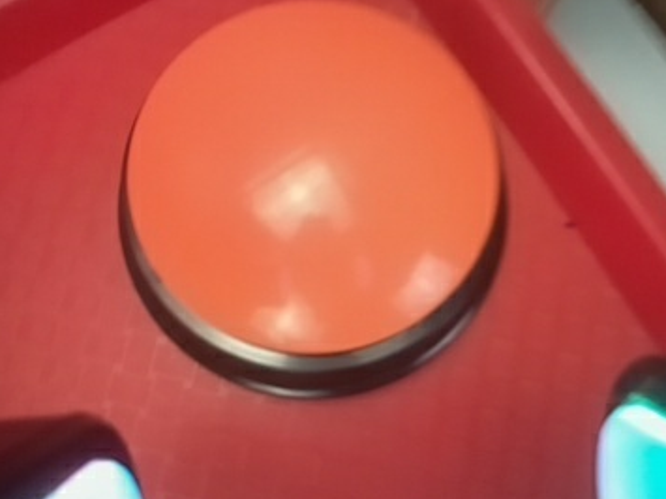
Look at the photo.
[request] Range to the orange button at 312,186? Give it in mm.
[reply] 113 mm
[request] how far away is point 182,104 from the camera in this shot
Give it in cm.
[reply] 12 cm
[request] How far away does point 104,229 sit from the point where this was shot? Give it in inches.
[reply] 6 in
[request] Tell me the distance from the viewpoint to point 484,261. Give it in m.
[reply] 0.12 m
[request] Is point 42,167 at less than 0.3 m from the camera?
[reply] Yes
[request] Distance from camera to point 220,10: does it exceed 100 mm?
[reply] Yes
